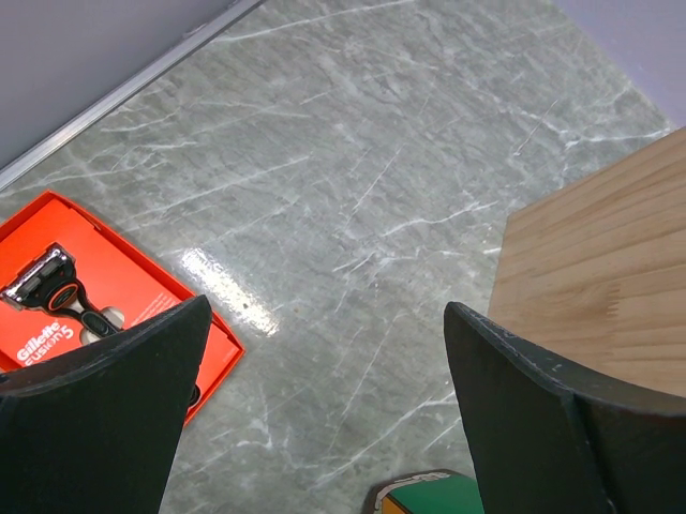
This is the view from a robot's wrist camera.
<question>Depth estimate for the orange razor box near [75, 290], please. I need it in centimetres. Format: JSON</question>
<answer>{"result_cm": 27.5}</answer>
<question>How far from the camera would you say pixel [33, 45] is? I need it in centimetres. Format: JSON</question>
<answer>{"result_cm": 27.0}</answer>
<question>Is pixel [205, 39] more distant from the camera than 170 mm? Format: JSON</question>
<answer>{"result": true}</answer>
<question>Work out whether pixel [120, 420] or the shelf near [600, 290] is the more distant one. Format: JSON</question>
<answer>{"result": "shelf near [600, 290]"}</answer>
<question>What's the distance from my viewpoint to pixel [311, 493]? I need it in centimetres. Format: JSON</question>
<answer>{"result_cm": 30.3}</answer>
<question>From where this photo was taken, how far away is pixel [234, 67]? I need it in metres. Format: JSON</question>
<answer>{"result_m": 0.365}</answer>
